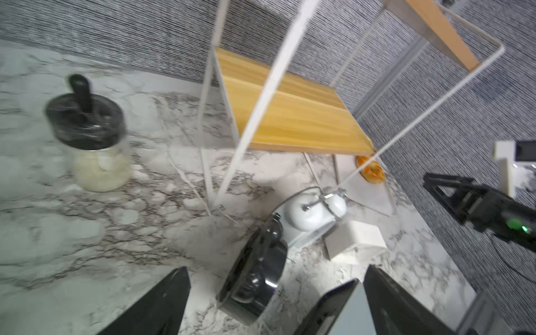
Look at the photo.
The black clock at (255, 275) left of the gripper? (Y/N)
Y
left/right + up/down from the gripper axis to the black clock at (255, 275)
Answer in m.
left: 0.019 metres, down: 0.081 metres
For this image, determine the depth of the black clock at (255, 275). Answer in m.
0.184 metres
